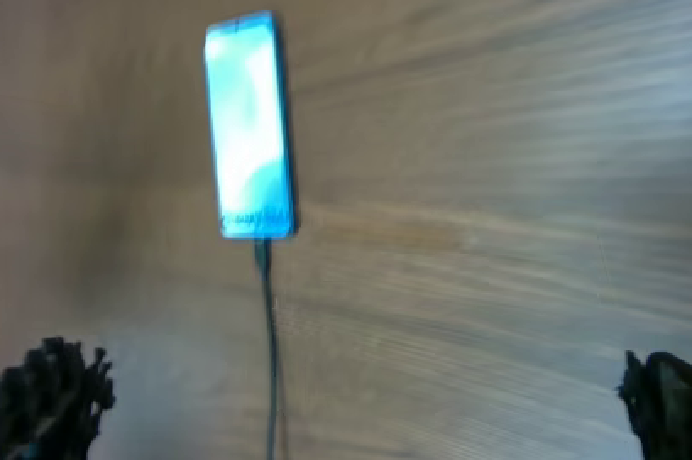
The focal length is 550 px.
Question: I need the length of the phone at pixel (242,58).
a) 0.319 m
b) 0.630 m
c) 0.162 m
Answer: c

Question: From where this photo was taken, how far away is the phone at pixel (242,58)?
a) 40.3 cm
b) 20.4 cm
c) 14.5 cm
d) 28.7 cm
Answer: a

